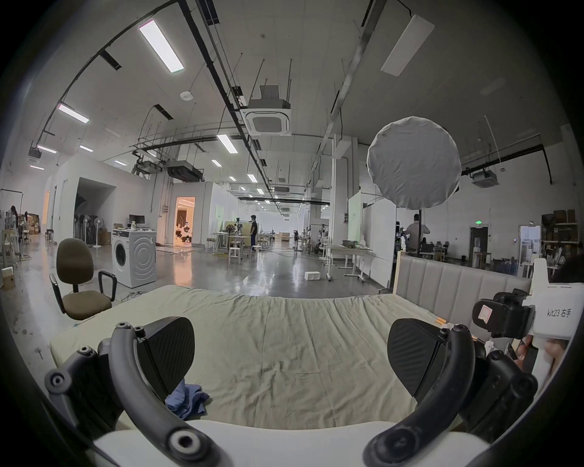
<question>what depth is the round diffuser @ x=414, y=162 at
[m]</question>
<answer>1.091 m</answer>
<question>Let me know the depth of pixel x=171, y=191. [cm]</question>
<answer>679.4 cm</answer>
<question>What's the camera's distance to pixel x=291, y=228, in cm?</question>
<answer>815.3 cm</answer>
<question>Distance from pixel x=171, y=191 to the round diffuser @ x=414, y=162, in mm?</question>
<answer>8926 mm</answer>
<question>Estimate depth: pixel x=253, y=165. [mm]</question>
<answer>7692 mm</answer>
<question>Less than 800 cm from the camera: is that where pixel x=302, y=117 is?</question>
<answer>yes</answer>
